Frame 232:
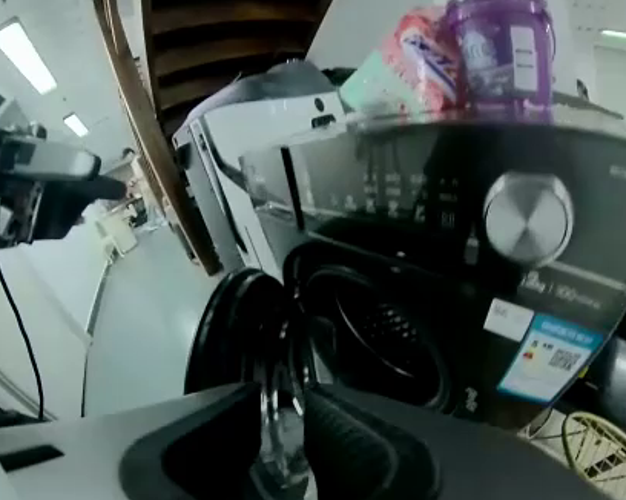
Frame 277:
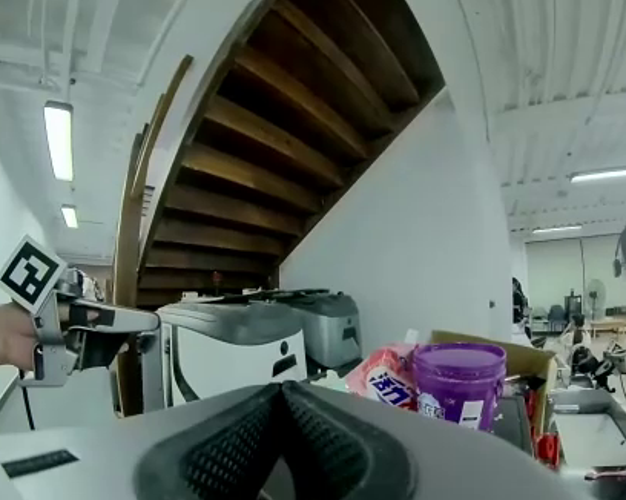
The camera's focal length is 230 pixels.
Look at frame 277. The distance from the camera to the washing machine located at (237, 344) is 651 mm.
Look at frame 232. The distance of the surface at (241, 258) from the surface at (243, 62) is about 1501 mm.
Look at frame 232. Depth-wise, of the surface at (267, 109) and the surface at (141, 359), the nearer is the surface at (267, 109).
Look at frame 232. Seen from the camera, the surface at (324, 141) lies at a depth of 254 mm.
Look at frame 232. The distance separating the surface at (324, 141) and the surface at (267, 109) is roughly 497 mm.
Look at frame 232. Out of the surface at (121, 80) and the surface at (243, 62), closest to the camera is the surface at (121, 80).
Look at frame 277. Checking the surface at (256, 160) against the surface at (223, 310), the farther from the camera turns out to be the surface at (256, 160).
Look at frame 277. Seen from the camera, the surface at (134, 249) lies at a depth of 1340 mm.
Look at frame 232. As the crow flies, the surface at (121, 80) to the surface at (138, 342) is 1808 mm.
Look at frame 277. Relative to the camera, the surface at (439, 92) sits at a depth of 1414 mm.
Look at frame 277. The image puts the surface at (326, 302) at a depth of 1328 mm.
